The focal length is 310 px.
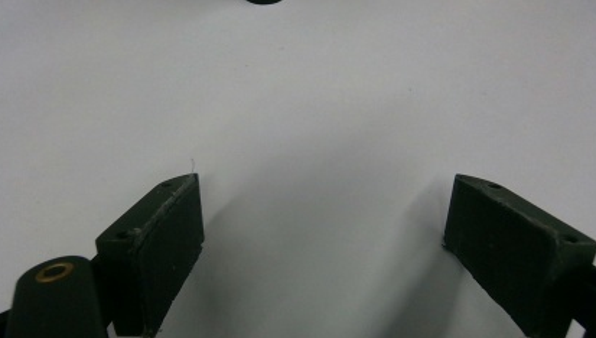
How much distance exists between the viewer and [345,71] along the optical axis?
0.142 m

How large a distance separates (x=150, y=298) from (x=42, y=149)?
0.099 m

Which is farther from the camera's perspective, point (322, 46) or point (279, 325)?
point (322, 46)

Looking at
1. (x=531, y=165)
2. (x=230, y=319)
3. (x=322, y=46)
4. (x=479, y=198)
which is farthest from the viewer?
(x=322, y=46)

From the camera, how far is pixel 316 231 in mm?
108

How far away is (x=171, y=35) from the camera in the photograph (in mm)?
154

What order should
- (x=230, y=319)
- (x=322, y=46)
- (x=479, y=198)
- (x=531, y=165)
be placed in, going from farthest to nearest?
1. (x=322, y=46)
2. (x=531, y=165)
3. (x=230, y=319)
4. (x=479, y=198)

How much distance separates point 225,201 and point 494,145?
0.348ft

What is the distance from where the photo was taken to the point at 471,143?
0.404 ft

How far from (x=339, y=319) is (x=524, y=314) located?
0.049 metres

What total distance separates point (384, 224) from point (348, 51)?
3.35 inches

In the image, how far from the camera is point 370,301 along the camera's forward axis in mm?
97

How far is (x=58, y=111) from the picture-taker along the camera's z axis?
133 millimetres

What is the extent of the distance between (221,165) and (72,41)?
4.22 inches

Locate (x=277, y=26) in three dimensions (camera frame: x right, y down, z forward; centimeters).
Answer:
(-1.0, -7.1, 15.7)

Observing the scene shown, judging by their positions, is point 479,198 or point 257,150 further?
point 257,150

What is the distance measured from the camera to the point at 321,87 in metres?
0.138

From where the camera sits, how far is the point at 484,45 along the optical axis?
0.149 m

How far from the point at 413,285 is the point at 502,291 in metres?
0.034

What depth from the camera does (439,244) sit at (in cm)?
10.6

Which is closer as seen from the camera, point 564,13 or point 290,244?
point 290,244

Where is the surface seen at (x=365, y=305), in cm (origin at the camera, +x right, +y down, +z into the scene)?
(2.1, 4.2, 9.6)

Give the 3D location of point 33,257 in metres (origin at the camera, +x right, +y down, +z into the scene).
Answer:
(-0.090, 0.030, 0.105)
